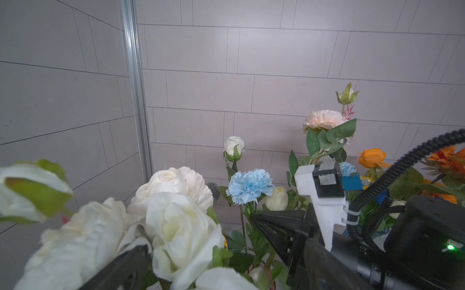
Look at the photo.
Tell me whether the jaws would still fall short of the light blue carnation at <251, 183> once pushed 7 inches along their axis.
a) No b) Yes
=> a
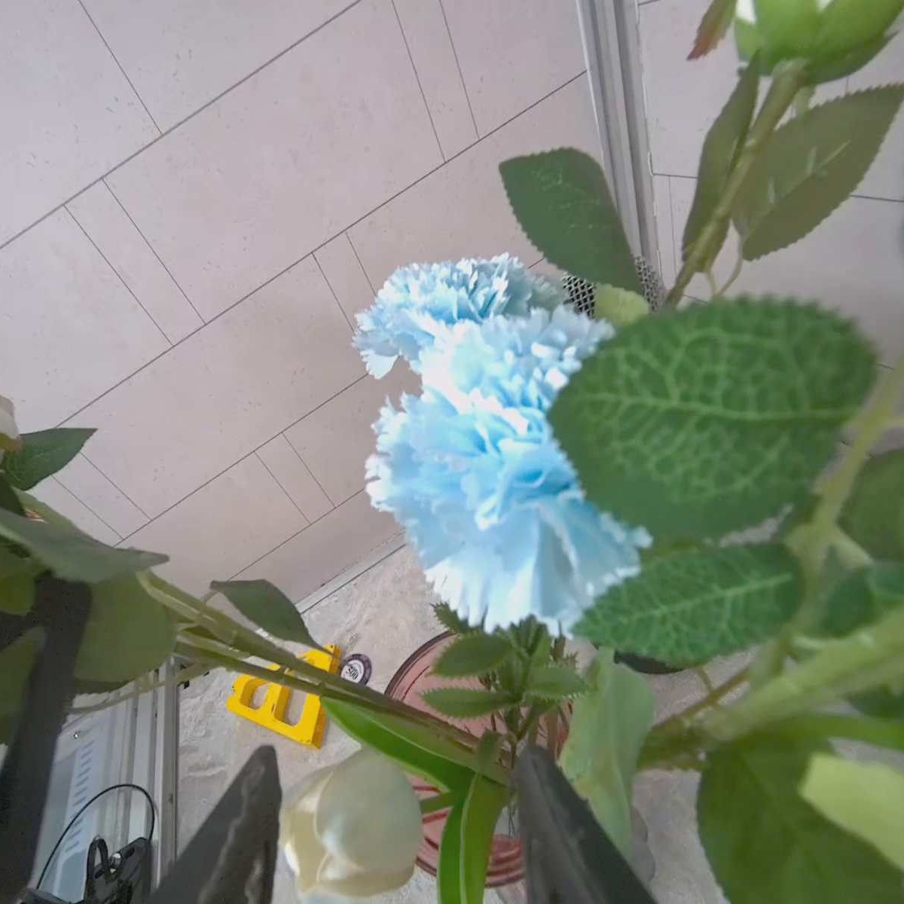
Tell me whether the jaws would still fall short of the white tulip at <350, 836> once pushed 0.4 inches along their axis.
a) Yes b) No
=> a
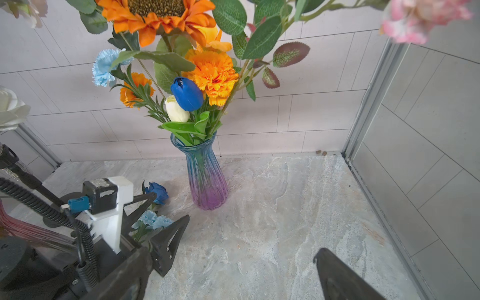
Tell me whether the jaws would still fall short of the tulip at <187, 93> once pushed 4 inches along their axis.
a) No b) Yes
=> b
